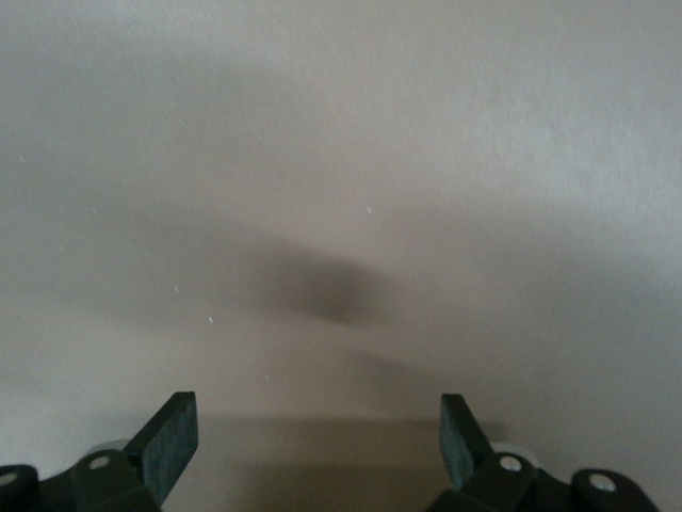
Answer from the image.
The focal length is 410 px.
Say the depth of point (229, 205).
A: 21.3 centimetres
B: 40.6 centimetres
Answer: A
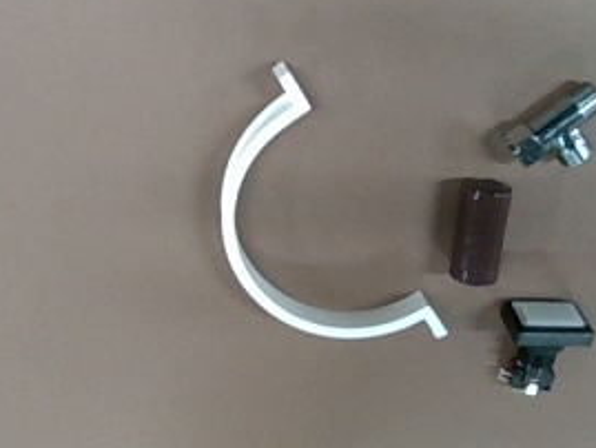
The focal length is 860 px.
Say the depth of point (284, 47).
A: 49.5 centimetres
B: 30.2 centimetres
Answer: A
